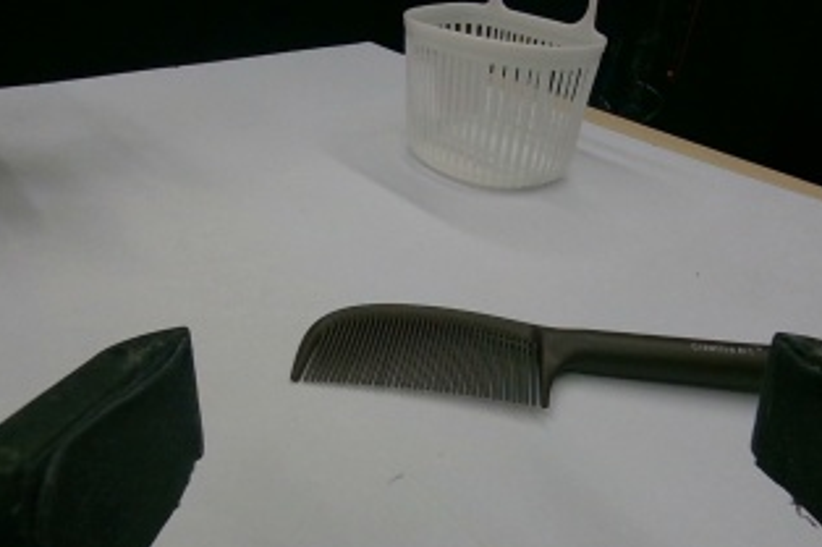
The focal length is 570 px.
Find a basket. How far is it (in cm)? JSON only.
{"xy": [501, 64], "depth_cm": 33.1}
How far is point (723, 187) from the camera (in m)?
0.412
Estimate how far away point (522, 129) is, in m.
0.357
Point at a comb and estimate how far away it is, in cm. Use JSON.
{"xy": [417, 346], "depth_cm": 24.6}
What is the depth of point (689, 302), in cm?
29.6
